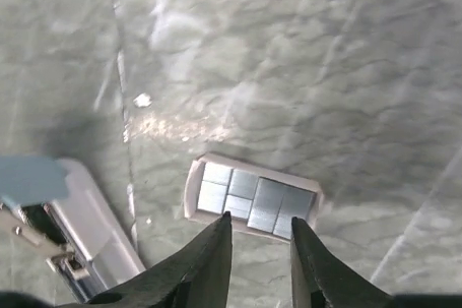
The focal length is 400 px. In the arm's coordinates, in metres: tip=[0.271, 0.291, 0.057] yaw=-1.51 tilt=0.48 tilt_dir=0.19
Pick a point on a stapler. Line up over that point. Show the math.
Stapler: pixel (46, 200)
Where the gripper would land: (268, 184)
Error right in the picture ≈ -0.087 m
Error up in the picture ≈ 0.004 m
Picture right, in the arm's axes = (cos(yaw), sin(yaw)) = (cos(-1.51), sin(-1.51)) = (0.061, -0.998)
Picture up, in the arm's axes = (-sin(yaw), cos(yaw)) = (0.998, 0.061)
Move = error right × picture right + error up × picture up = -0.087 × (0.061, -0.998) + 0.004 × (0.998, 0.061) = (-0.001, 0.087) m
New position = tip + move = (0.271, 0.291) + (-0.001, 0.087) = (0.270, 0.378) m
Length of the move = √((-0.001)² + 0.087²) = 0.087 m
Lined up already (within 0.02 m)? 0.087 ≥ 0.02, so no
